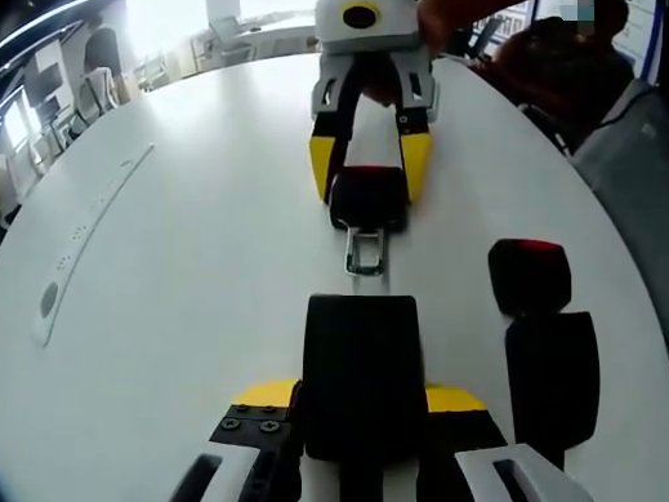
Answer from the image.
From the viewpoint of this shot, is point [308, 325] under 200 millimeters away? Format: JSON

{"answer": true}

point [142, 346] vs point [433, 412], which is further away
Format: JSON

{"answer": "point [142, 346]"}

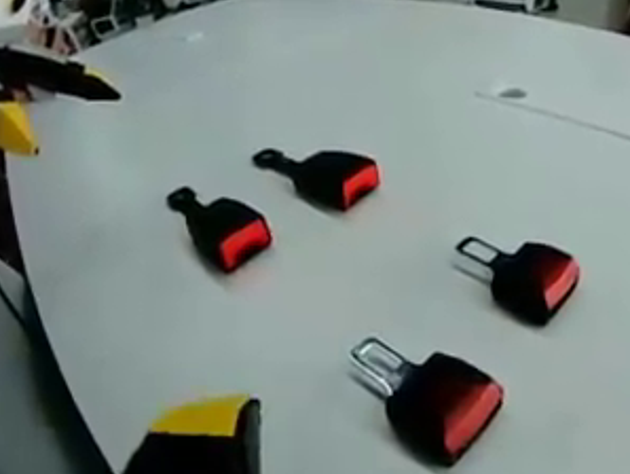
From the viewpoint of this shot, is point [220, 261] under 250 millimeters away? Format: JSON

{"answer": false}

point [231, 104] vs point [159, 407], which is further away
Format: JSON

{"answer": "point [231, 104]"}

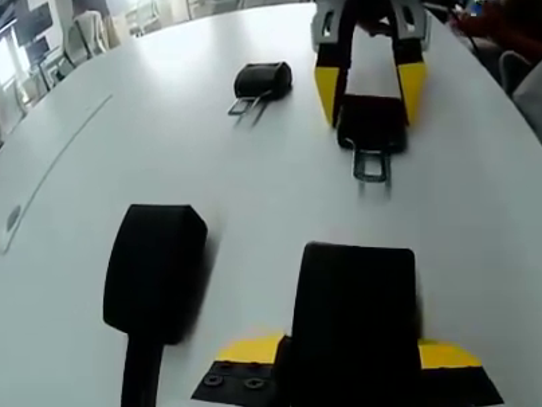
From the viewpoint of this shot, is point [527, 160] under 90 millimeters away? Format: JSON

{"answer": false}

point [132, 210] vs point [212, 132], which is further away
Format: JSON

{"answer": "point [212, 132]"}

